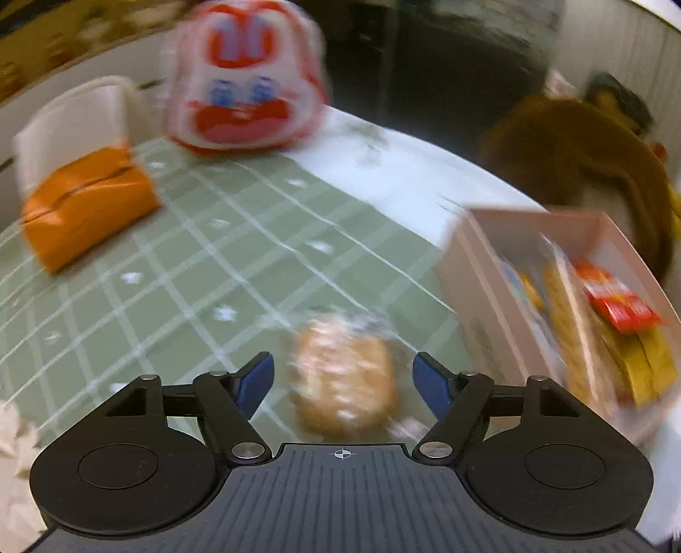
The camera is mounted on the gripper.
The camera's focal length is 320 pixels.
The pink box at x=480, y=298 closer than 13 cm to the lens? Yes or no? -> No.
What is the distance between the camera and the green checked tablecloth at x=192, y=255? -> Approximately 26.4 cm.
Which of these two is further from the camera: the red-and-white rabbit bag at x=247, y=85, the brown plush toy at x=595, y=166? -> The brown plush toy.
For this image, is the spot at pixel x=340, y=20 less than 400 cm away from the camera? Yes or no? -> Yes.
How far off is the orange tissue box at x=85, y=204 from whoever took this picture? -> Approximately 23.3 cm.
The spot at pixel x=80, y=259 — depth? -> Approximately 25.1 cm.
